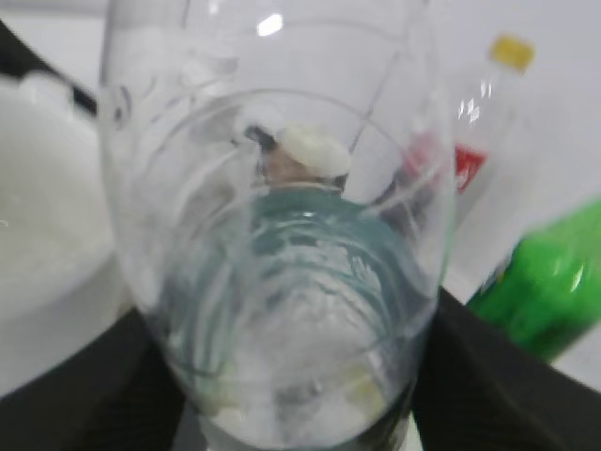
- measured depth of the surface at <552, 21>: 44 cm
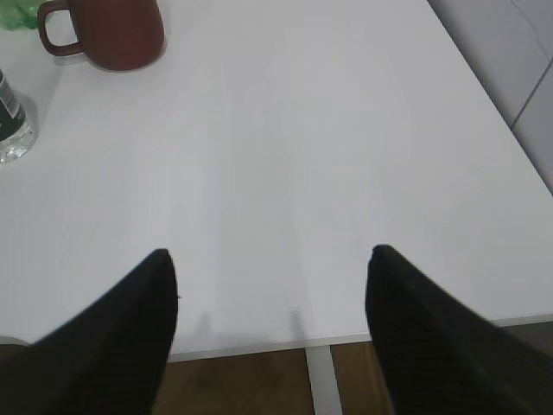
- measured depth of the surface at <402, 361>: 10 cm
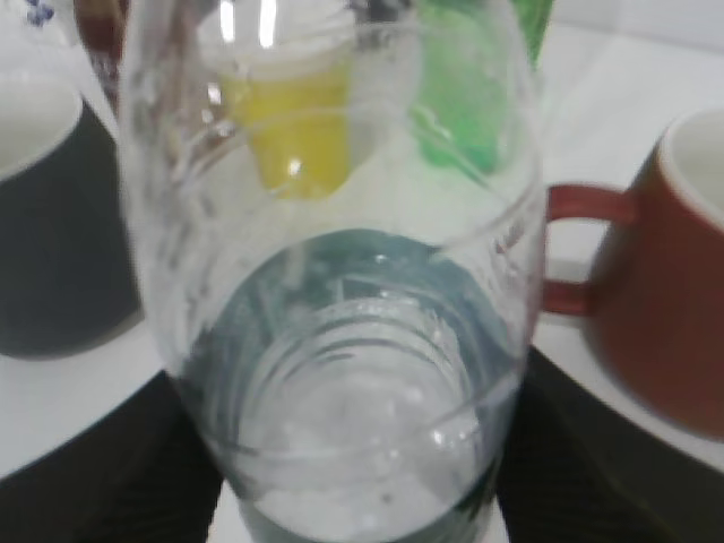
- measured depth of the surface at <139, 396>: 9 cm
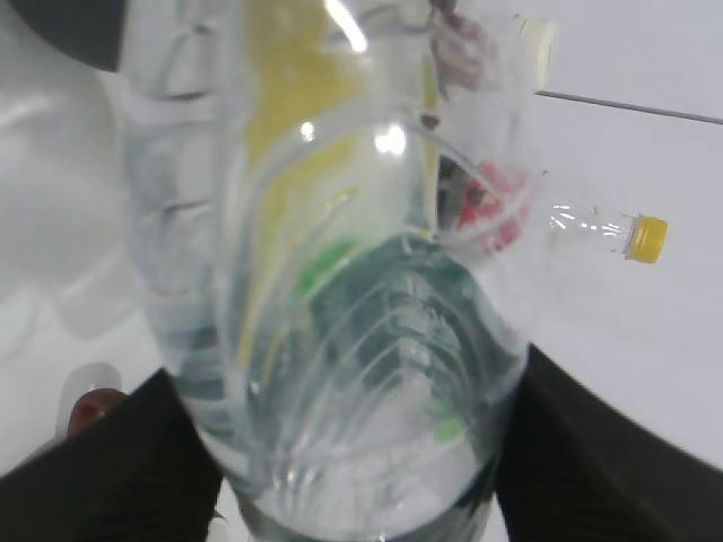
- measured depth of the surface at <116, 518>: 6 cm
